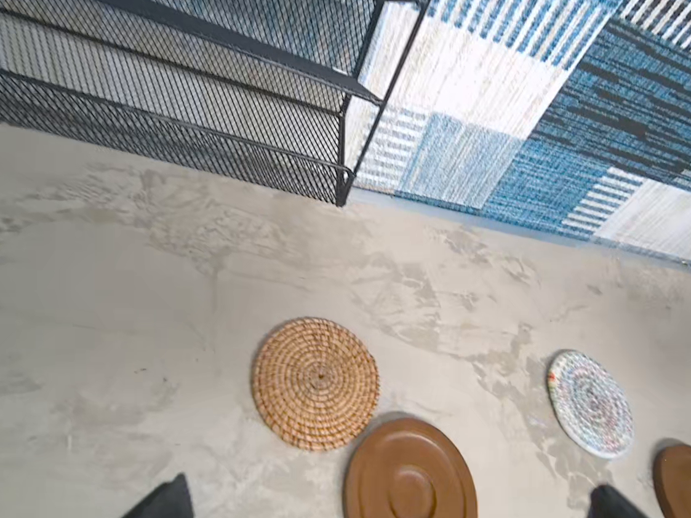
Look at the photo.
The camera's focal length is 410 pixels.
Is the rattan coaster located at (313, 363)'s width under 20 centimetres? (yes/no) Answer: yes
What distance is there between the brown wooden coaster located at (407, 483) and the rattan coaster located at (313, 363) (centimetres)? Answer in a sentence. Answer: The straight-line distance between the brown wooden coaster located at (407, 483) and the rattan coaster located at (313, 363) is 11.7 centimetres.
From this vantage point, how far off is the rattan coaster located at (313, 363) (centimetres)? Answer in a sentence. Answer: From where the picture was taken, the rattan coaster located at (313, 363) is about 35.3 centimetres away.
